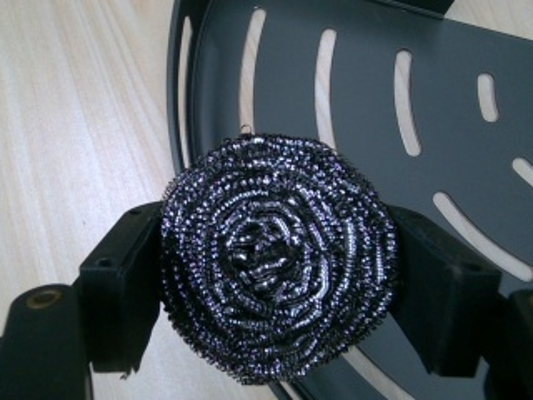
In the frame, is the dark grey corner tray at x=415, y=107 to the right or to the left of the round steel-wool scourer?

right

Down or up in the picture: which way must the round steel-wool scourer go to end up at the dark grey corner tray at x=415, y=107?

up

Hey, can you tell me if the round steel-wool scourer is wider than 0.075 m?

nope

Compared with the dark grey corner tray at x=415, y=107, is the round steel-wool scourer farther from the camera or closer to it?

closer

